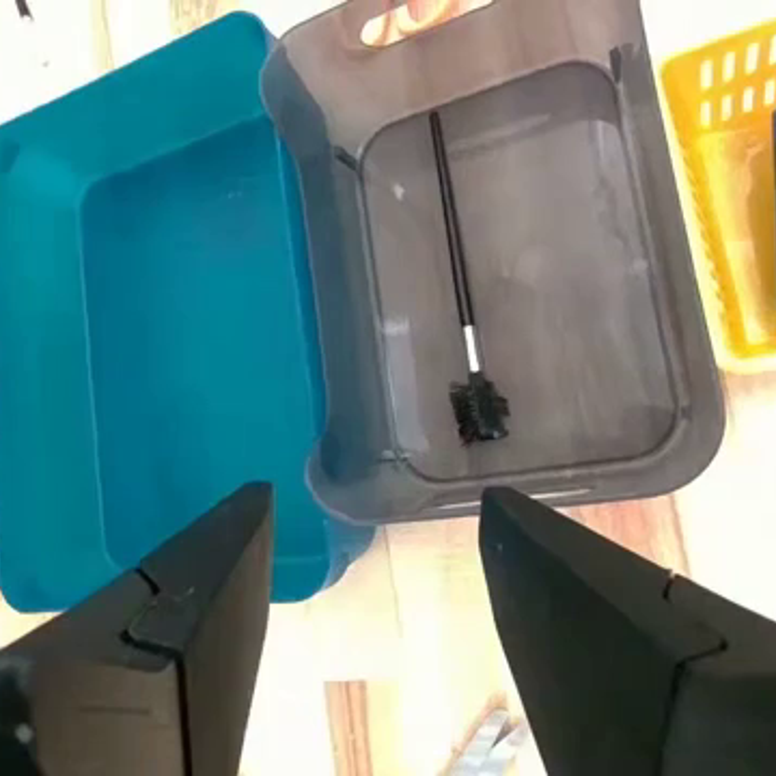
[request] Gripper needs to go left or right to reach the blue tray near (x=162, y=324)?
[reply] left
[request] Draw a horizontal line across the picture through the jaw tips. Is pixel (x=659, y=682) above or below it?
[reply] below
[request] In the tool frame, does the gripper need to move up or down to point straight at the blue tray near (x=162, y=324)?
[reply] down
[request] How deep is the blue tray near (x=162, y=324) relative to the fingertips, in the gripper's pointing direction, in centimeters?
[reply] 29.2
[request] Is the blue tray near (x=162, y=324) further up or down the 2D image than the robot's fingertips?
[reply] up
